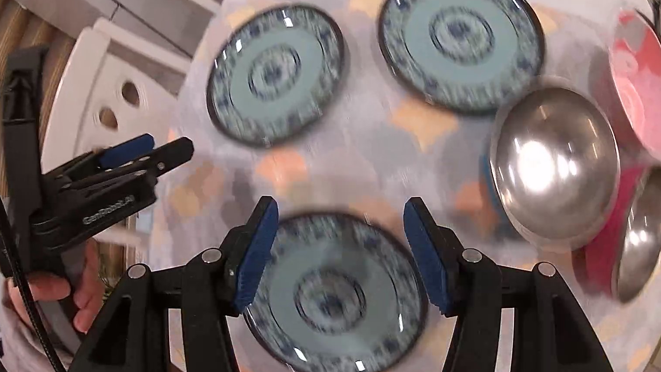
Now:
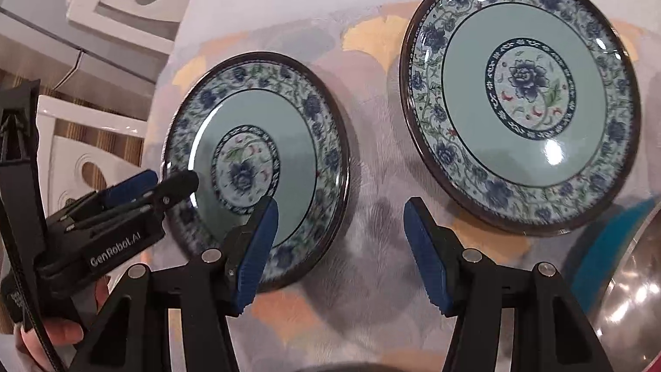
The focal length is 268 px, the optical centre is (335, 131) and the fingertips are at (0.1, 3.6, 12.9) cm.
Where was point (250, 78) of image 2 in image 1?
[284, 19]
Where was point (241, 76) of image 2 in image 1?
[278, 18]
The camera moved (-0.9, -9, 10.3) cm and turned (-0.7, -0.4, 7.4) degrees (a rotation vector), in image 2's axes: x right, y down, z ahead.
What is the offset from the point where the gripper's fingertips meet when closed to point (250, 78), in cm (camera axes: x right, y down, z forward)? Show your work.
Same point in image 1: (284, 19)
Lens distortion: too large to triangulate
Depth ≈ 19.9 cm
Right of the camera ≈ -6.6 cm
Down from the camera ≈ -4.1 cm
From the fingertips = (right, down, depth) - fingertips = (-6.6, -4.1, 19.9) - (0.1, 3.6, 12.9) = (-6.7, -7.7, 7.0) cm
Between the fingers? no
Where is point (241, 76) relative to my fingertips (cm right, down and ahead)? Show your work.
Same point in image 1: (278, 18)
Lens distortion: too large to triangulate
Depth ≈ 20.1 cm
Right of the camera ≈ -7.5 cm
Down from the camera ≈ -4.4 cm
From the fingertips = (right, down, depth) - fingertips = (-7.5, -4.4, 20.1) - (0.1, 3.6, 12.9) = (-7.6, -8.0, 7.2) cm
Between the fingers? no
